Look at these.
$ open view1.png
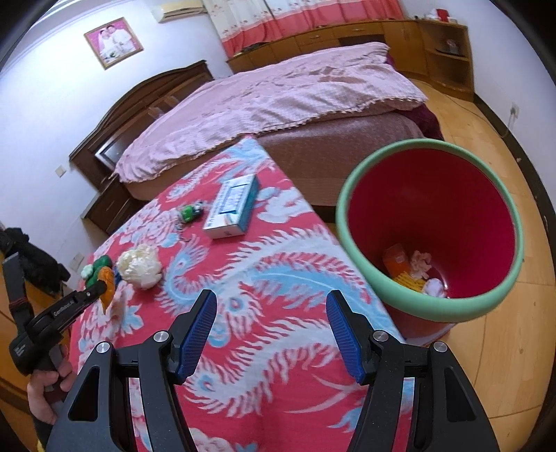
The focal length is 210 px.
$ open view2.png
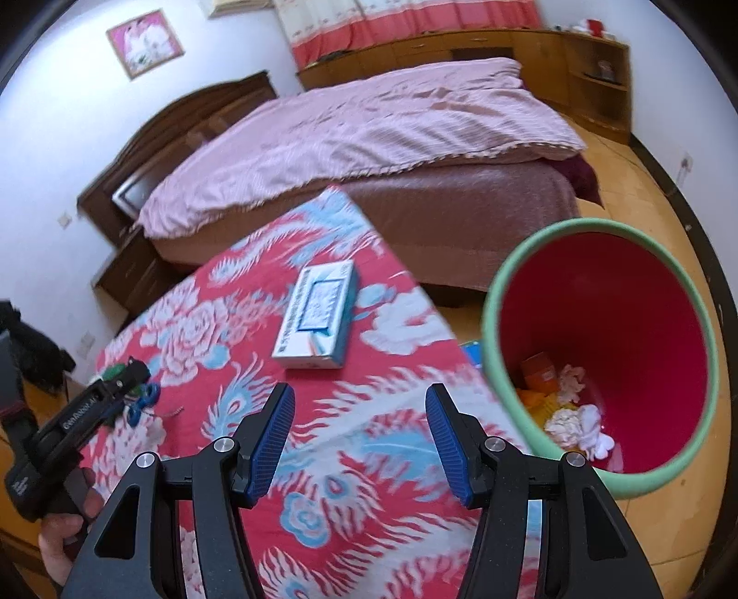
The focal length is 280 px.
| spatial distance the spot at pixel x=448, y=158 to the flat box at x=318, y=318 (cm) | 45.3 |
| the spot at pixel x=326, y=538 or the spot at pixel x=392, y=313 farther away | spot at pixel x=392, y=313 |
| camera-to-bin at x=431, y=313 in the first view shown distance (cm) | 12.4 |
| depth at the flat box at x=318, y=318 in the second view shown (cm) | 20.1 |
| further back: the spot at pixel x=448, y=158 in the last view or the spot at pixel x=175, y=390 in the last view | spot at pixel x=448, y=158 in the last view |
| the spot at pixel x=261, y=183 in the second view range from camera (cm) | 75.5 |
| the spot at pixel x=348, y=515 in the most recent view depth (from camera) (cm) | 13.2 |
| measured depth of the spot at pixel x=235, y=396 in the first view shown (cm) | 13.3 |
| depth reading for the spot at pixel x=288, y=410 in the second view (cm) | 10.9 |
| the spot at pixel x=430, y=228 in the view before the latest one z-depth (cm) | 31.3 |
